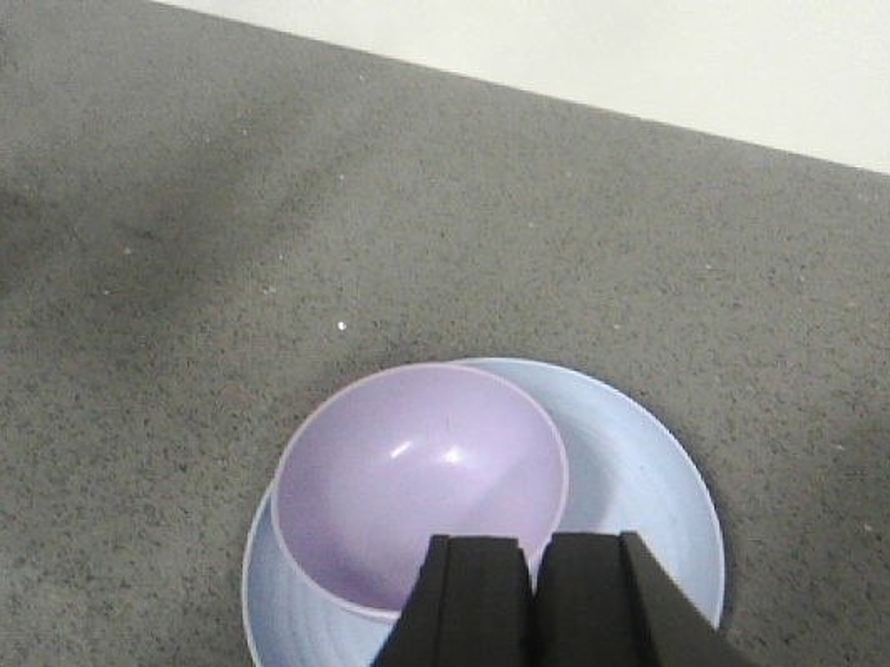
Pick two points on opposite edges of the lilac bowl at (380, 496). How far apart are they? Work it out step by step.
Physical size ≈ 13.1 cm
Endpoints: (276, 533), (559, 435)
Apparent size = √((559 − 276)² + (533 − 435)²) = 299 px
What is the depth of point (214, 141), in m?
0.625
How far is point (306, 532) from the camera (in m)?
0.369
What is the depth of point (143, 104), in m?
0.655
